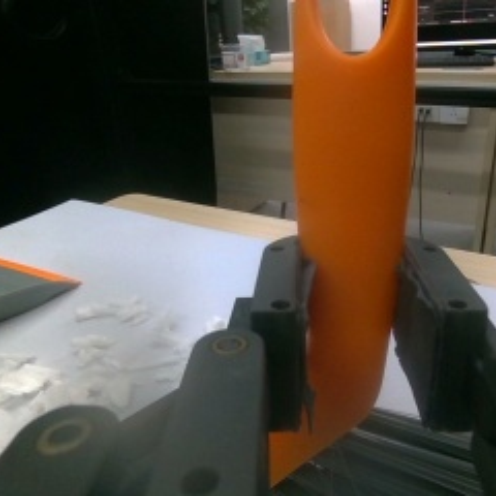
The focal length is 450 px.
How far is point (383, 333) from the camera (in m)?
0.098
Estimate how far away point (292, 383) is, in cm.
7.6
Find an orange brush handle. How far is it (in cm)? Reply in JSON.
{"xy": [354, 89], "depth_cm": 7.3}
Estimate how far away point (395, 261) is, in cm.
9.2
